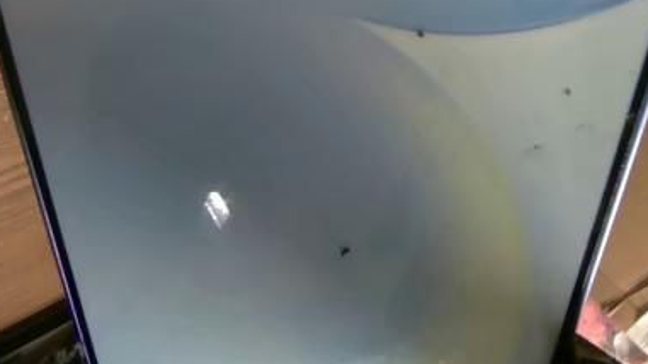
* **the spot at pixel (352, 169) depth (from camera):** 7.2 cm.
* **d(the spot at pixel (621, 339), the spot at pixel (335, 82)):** 107.0 cm.
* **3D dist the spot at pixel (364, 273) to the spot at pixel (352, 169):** 1.7 cm.
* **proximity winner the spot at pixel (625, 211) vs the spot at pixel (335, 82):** The spot at pixel (335, 82).
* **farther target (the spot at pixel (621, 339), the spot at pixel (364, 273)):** The spot at pixel (621, 339).
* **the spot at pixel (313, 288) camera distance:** 8.2 cm.
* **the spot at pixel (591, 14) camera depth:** 6.2 cm.
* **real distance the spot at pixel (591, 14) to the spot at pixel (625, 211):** 94.1 cm.
